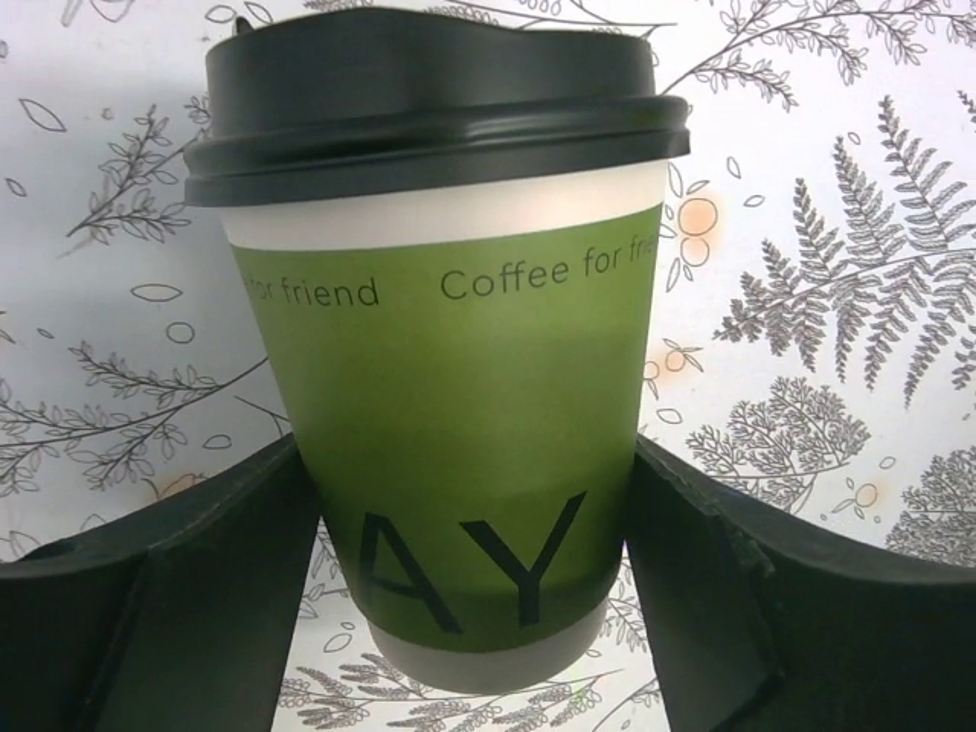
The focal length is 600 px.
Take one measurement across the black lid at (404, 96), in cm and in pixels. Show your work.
Physical size ~ 6.7 cm
Edge pixels: (212, 116), (652, 72)
Size in pixels = sqrt((652 - 212)**2 + (116 - 72)**2) = 442 px
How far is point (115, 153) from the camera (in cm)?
14.1
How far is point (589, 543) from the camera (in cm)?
11.5
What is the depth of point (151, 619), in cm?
7.0
